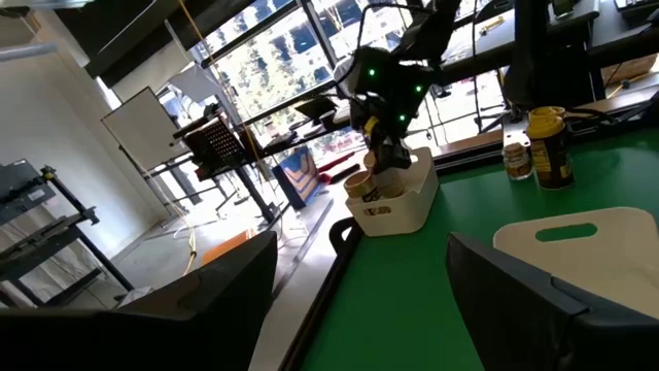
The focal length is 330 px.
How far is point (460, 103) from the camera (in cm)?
276.5
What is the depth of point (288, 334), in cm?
180.9
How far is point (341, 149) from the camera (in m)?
3.667
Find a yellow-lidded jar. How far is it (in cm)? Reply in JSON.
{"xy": [546, 130], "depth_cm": 48.9}
